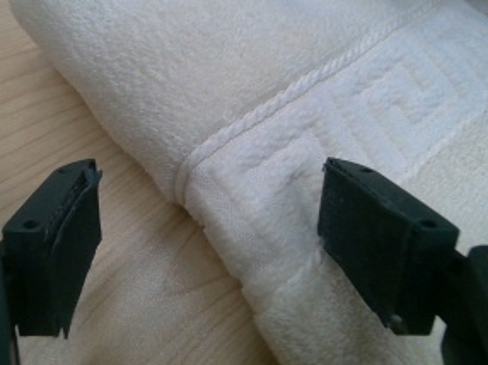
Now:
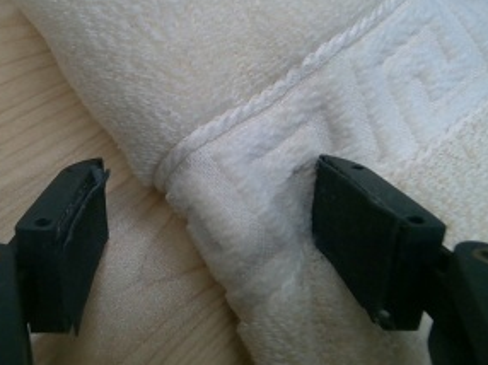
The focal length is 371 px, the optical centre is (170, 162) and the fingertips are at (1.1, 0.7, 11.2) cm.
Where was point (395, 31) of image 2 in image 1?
[367, 68]
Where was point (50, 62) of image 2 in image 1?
[83, 113]
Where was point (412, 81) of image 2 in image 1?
[391, 107]
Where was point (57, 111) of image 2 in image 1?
[91, 154]
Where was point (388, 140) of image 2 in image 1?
[377, 155]
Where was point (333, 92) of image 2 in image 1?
[318, 113]
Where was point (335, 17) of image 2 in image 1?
[309, 57]
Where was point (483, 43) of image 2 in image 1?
[452, 76]
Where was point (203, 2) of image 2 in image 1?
[197, 46]
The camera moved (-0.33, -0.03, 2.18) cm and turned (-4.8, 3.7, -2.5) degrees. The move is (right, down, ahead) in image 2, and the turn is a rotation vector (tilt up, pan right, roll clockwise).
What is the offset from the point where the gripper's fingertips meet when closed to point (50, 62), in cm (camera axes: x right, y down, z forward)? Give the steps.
In image 1: (83, 113)
Lens distortion: small, but the shift is too small to rely on once the turn is undone
Depth: about 13.3 cm
Right of the camera = (x - centre x) * depth / focal length = (50 - 170) * 13.3 / 371 = -4.3 cm
Down from the camera = (y - centre y) * depth / focal length = (62 - 162) * 13.3 / 371 = -3.6 cm
Offset = (right, down, depth) - fingertips = (-4.3, -3.6, 13.3) - (1.1, 0.7, 11.2) = (-5.4, -4.3, 2.1) cm
Between the fingers? no
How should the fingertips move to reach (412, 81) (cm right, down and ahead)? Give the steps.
In image 1: (391, 107)
Lens distortion: small
Without the rotation = (391, 107) rotated by (4.8, -3.7, 2.5) degrees = (365, 86)
Disparity in x = 365 - 412 = -47 px
Pixels from centre = 365 - 170 = 195 px
Depth = (focal length * move right - pixels from centre * move ahead) / disparity = (371 * (-0.33) - 195 * 2.18) / (-47) = (-122.43 - 425.1) / (-47) = -547.53 / (-47) = 11.6 cm
Right of the camera = (x - centre x) * depth / focal length = (412 - 170) * 11.6 / 371 = 7.6 cm
Down from the camera = (y - centre y) * depth / focal length = (81 - 162) * 11.6 / 371 = -2.5 cm
Offset = (right, down, depth) - fingertips = (7.6, -2.5, 11.6) - (1.1, 0.7, 11.2) = (6.5, -3.2, 0.4) cm
Between the fingers? no
